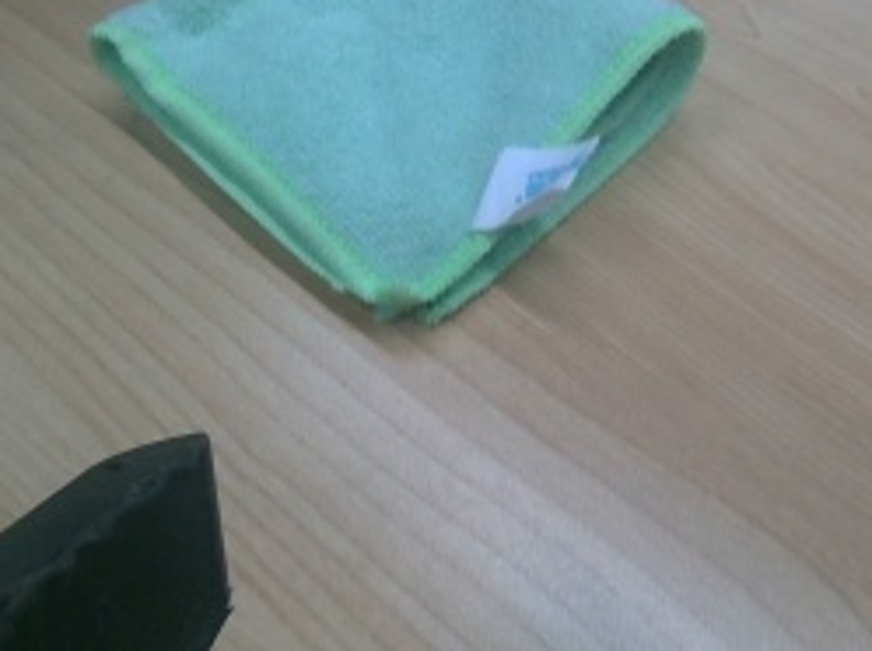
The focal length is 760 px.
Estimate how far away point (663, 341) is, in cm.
18.8
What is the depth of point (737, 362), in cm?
18.6
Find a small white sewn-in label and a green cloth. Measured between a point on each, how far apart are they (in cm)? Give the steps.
Small white sewn-in label: pixel (537, 173), depth: about 18.1 cm
Green cloth: pixel (344, 103), depth: about 20.1 cm
Gap across the image: about 5.6 cm
Depth gap = 20.1 - 18.1 = 2.0 cm
Total distance = sqrt(gap across the image^2 + depth gap^2) = sqrt(5.6^2 + 2.0^2) = 5.9 cm
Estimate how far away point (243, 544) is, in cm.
16.0
